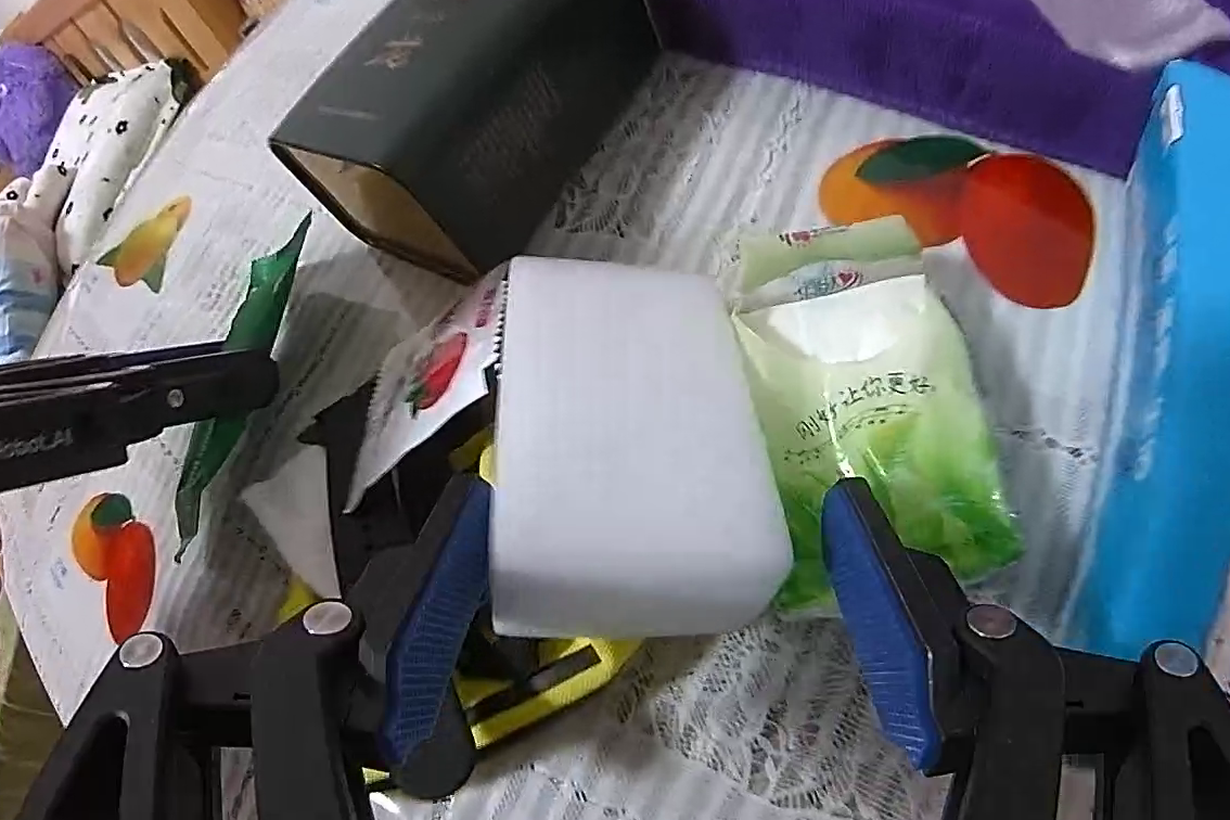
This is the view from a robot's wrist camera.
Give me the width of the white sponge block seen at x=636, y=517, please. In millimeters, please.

51 millimeters

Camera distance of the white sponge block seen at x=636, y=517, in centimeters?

11.3 centimeters

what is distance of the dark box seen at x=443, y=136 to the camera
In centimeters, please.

16.4 centimeters

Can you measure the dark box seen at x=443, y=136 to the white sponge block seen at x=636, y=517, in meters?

0.111 meters

